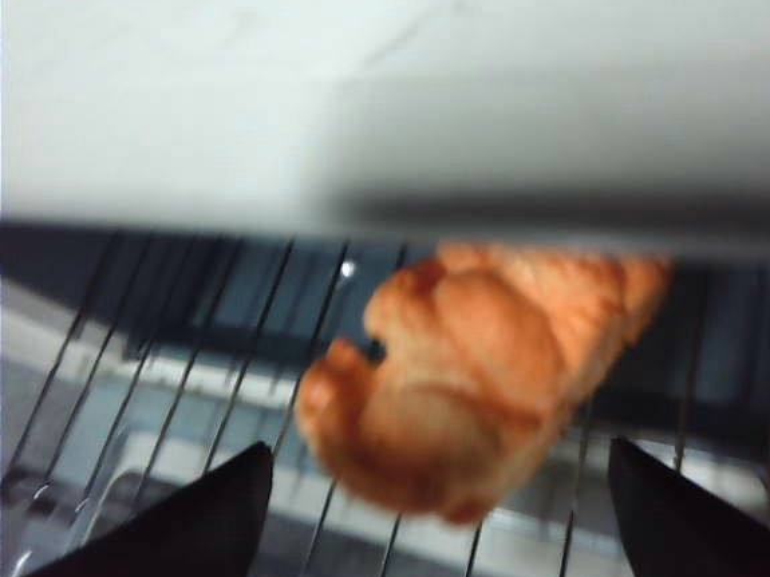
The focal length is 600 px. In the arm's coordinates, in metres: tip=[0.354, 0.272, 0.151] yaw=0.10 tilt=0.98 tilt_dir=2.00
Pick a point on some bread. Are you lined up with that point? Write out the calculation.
Bread: pixel (469, 378)
Spot straight below the gripper: (444, 460)
Gap right in the image ≈ 0.008 m
Gap up in the image ≈ 0.014 m
Image right, in the arm's axes = (cos(yaw), sin(yaw)) = (cos(0.10), sin(0.10)) = (0.995, 0.100)
Image up, in the arm's axes = (-sin(yaw), cos(yaw)) = (-0.100, 0.995)
Move = gap right × image right + gap up × image up = 0.008 × (0.995, 0.100) + 0.014 × (-0.100, 0.995) = (0.007, 0.015) m
Target = tip + move = (0.354, 0.272) + (0.007, 0.015) = (0.361, 0.287) m
Distance to move = √(0.007² + 0.015²) = 0.017 m
Lined up (within 0.02 m)? 0.017 < 0.02, so yes
